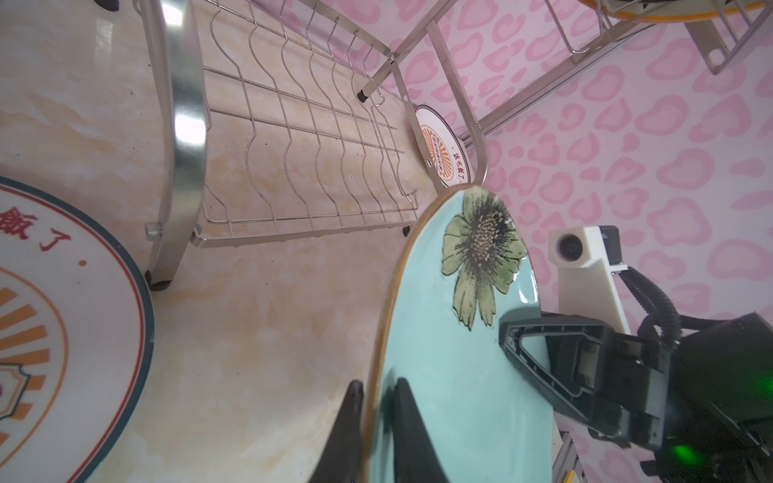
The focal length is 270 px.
Operator: How far does the floral plate at (463, 280) lie from the point of view of this shot? (in mm)
Robot: around 156mm
Operator: Please say if the floral plate at (463, 280) is on the left or right of the tool.
Robot: right
